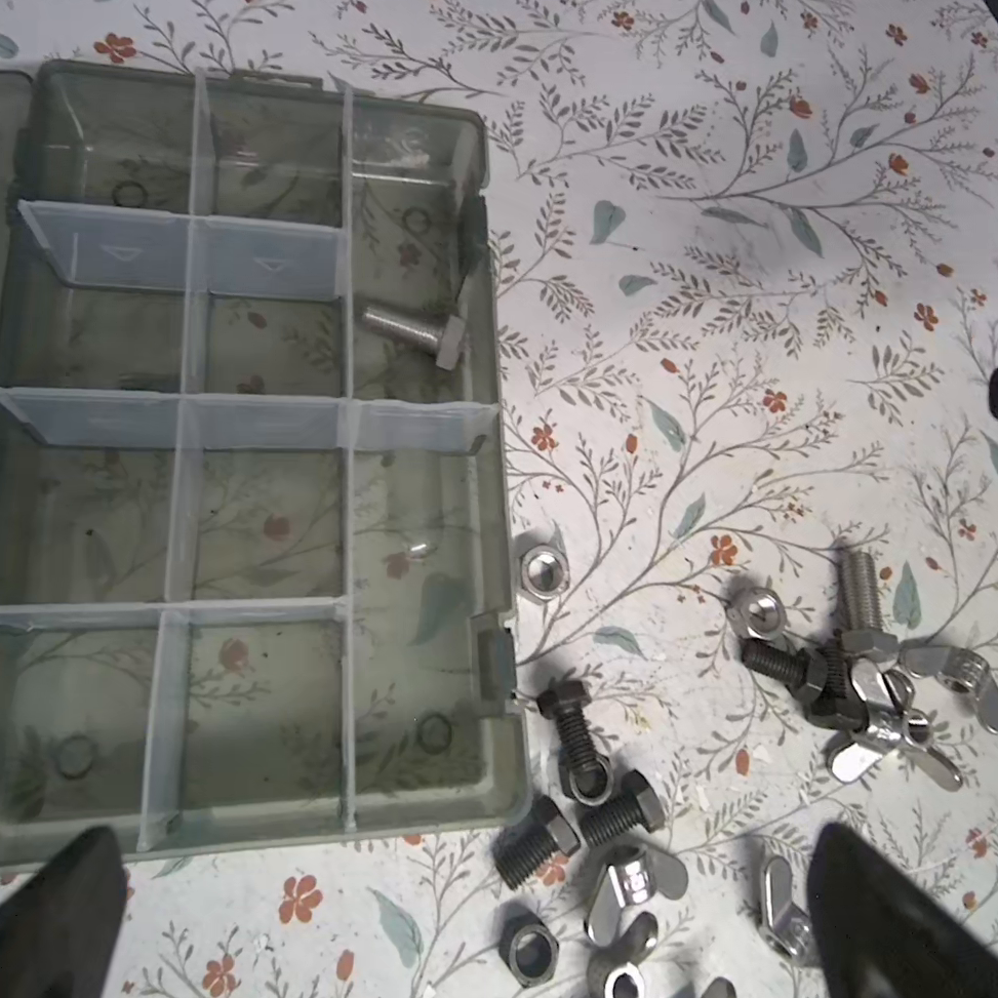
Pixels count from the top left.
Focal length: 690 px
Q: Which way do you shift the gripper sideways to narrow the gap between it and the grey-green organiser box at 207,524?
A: left
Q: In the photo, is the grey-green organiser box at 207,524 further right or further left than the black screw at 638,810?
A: left
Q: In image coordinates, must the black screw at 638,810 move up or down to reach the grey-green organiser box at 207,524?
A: up
